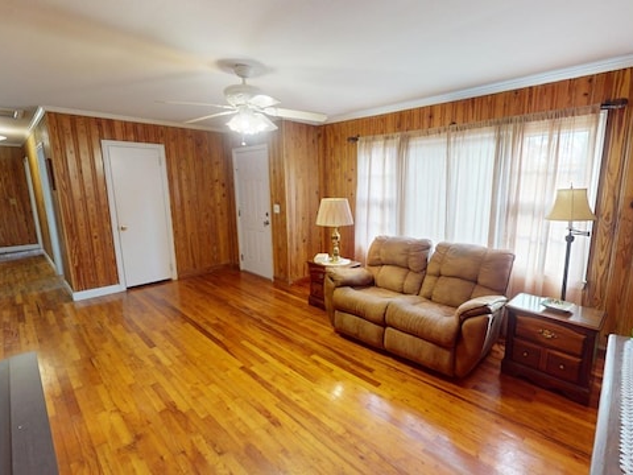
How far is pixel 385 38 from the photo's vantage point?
1927 millimetres

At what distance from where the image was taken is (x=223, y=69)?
8.31 ft

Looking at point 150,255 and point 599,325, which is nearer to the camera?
point 599,325

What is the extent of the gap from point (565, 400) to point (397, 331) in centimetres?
120

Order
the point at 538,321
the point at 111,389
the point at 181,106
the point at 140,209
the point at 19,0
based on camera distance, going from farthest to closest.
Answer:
the point at 140,209 > the point at 181,106 > the point at 111,389 > the point at 538,321 > the point at 19,0

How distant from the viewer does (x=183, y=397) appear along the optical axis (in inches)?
92.4

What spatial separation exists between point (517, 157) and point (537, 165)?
174mm

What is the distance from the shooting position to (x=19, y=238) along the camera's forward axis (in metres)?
7.79

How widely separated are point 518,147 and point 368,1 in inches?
72.4

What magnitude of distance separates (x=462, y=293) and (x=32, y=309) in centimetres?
477

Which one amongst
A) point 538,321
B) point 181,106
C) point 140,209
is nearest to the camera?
point 538,321

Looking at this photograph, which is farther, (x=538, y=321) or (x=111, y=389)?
(x=111, y=389)

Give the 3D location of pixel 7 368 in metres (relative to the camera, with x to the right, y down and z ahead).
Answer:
(-1.06, 0.46, 1.27)

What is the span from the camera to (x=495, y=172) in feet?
9.02

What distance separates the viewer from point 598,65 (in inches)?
83.7

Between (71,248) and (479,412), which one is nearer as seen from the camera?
(479,412)

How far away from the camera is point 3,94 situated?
3.44m

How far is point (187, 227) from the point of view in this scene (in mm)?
5229

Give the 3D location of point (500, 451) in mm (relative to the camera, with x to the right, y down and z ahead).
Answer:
(1016, 1176, 1665)

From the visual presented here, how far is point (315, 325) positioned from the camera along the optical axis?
334 cm

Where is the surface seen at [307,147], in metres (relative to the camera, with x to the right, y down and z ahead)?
(-0.08, -1.24, 4.53)

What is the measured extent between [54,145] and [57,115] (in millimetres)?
345

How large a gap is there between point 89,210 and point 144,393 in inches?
116
